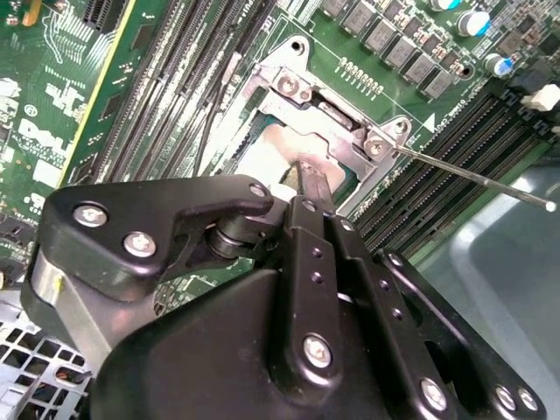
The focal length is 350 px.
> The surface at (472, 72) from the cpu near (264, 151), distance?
Approx. 0.092 metres.
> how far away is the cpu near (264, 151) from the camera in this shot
Approx. 0.153 metres.
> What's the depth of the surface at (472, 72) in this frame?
Approx. 0.141 metres.
